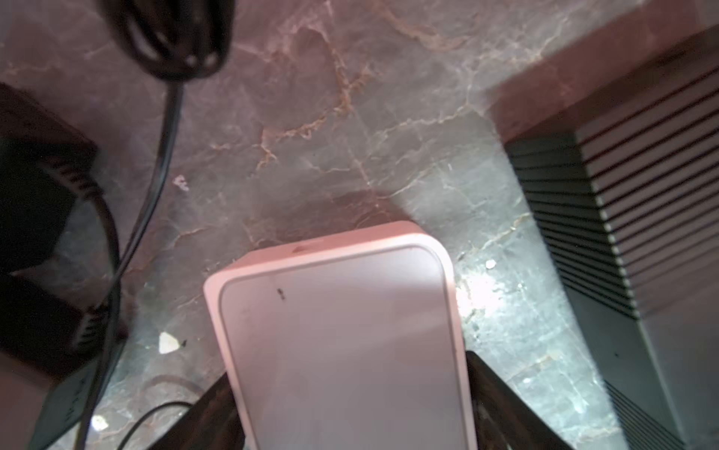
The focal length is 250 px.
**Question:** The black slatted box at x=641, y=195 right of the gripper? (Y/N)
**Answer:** Y.

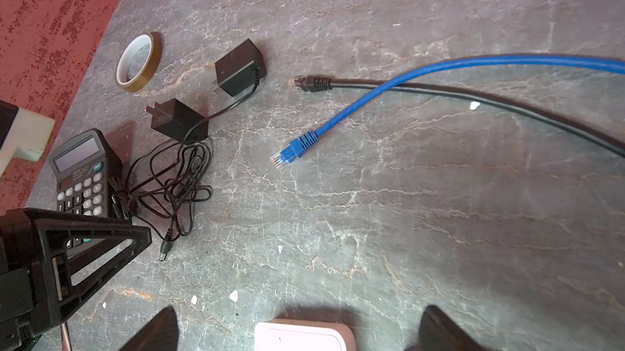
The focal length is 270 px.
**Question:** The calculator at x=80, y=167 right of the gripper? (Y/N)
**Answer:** N.

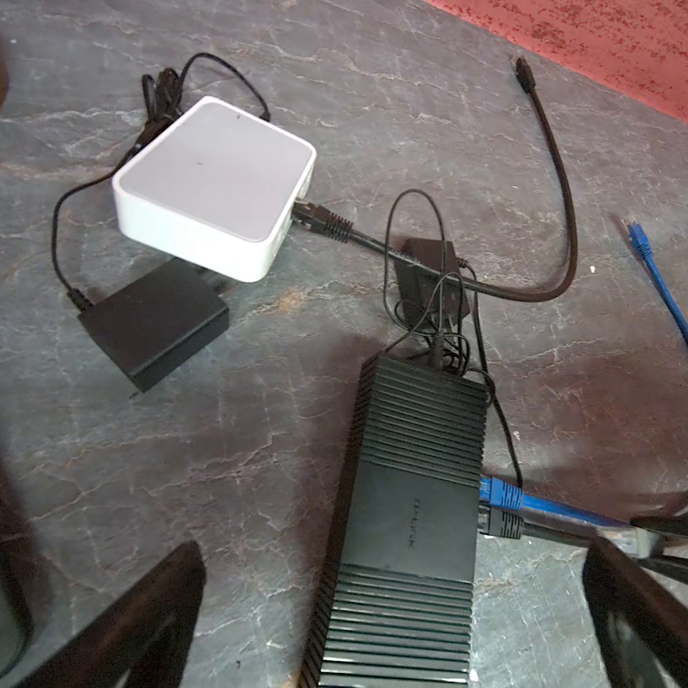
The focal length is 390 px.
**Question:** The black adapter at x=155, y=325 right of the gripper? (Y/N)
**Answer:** N.

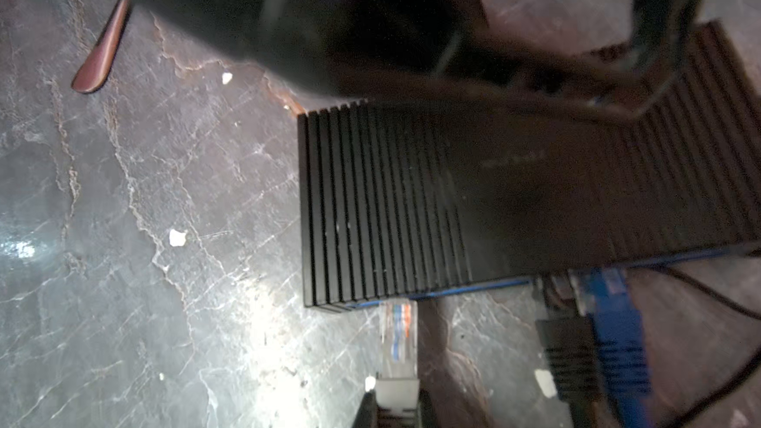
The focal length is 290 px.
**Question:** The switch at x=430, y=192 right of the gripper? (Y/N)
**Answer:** Y.

